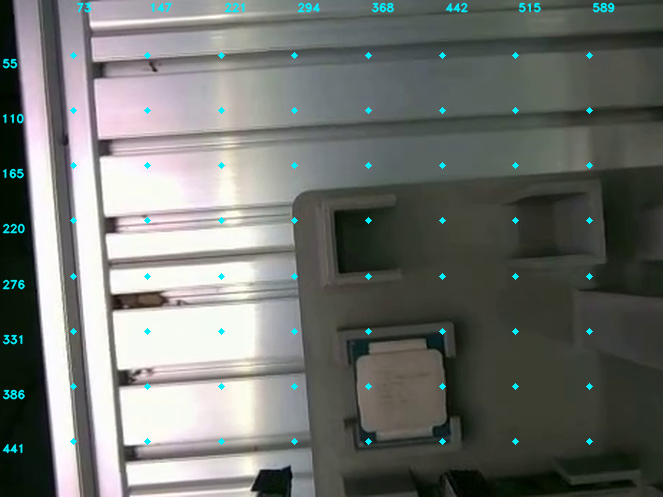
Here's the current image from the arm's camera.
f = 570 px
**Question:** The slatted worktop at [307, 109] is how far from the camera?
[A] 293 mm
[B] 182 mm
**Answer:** A

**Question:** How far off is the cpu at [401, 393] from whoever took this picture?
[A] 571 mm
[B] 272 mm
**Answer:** B

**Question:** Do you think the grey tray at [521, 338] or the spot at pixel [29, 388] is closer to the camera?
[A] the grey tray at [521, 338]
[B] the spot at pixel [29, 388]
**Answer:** A

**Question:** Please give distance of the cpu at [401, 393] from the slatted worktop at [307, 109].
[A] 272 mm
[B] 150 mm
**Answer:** B

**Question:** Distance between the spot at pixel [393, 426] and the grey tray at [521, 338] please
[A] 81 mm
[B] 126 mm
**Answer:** A

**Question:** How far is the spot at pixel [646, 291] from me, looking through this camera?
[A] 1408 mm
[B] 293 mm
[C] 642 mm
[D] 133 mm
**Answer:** B

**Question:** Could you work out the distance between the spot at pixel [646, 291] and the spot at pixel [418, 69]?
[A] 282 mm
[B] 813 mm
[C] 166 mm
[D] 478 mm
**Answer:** C

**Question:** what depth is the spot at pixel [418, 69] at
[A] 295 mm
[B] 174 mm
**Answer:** A

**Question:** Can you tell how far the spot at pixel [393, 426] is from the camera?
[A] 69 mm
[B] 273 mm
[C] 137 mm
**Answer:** B

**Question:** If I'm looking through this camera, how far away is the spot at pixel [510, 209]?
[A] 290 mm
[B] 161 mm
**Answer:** A

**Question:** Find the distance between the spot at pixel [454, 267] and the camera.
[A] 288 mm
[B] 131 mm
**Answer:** A

